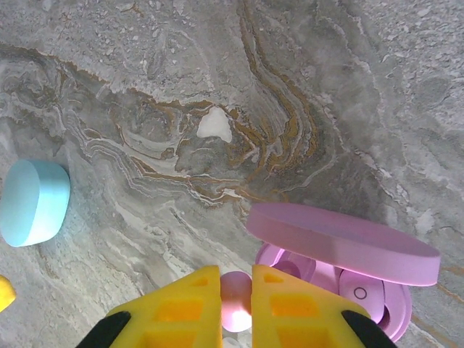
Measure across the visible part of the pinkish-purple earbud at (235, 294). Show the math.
Real span ~ 1.9 cm
Endpoints: (235, 271), (235, 332)
Apparent span = 332 - 271 = 61 px
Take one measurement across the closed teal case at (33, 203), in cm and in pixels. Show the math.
Real span ~ 5.6 cm
Endpoints: (27, 245), (41, 160)
Apparent span = sqrt((41 - 27)**2 + (245 - 160)**2) = 86 px
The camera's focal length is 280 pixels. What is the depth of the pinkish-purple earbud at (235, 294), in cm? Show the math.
Distance from the camera = focal length * real span / apparent span = 280 * 1.9 / 61 = 8.7 cm
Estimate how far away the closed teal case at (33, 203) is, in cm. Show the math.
Distance from the camera = focal length * real span / apparent span = 280 * 5.6 / 86 = 18.2 cm
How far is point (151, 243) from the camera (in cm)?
16.8
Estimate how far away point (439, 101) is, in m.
0.110
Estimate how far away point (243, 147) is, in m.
0.145
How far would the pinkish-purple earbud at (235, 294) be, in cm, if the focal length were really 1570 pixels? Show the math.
Distance from the camera = focal length * real span / apparent span = 1570 * 1.9 / 61 = 48.9 cm
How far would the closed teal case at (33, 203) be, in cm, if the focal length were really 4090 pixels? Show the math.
Distance from the camera = focal length * real span / apparent span = 4090 * 5.6 / 86 = 266.3 cm
